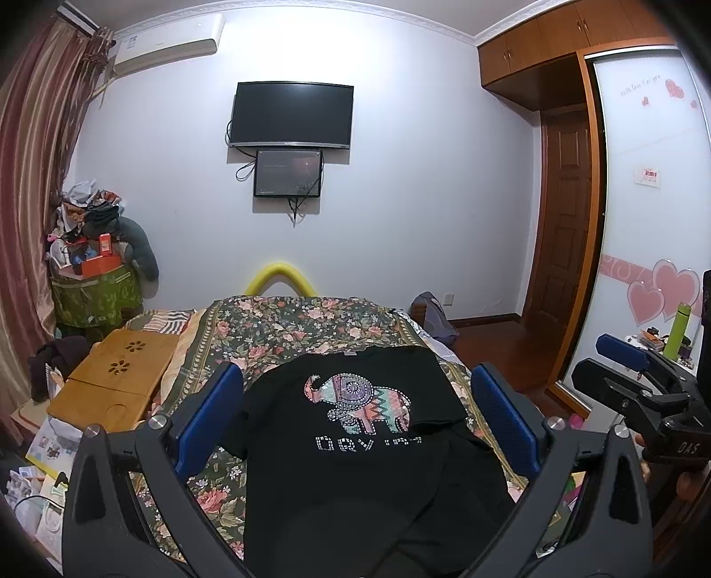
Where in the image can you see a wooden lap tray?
[115,383]

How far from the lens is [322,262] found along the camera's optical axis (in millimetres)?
1758

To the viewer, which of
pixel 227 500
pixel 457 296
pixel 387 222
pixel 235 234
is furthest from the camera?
pixel 457 296

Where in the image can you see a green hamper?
(93, 294)

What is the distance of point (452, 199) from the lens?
73.06 inches

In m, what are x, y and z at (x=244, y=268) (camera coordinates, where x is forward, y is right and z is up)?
(1.635, -0.714, 0.116)

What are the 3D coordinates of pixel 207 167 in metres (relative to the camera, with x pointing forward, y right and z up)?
(1.385, -0.921, 0.736)

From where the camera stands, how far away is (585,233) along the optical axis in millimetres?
1507

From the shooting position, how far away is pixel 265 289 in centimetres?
170.1

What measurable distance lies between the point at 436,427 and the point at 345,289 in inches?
57.11

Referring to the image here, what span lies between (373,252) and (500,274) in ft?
4.015

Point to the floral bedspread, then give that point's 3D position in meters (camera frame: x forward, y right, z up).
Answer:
(289,329), at (0.907, -0.232, -0.146)

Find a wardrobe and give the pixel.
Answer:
(653, 222)

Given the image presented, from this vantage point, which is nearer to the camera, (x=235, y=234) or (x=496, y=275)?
(x=235, y=234)

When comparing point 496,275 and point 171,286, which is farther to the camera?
point 496,275

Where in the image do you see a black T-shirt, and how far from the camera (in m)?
[355,471], 0.304 m

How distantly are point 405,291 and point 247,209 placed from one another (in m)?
1.228

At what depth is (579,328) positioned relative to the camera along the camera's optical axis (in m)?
1.114

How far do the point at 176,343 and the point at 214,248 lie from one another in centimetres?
93.7

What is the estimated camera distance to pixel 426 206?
182.1 cm

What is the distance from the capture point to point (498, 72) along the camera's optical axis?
137.1cm

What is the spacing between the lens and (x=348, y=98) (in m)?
1.404
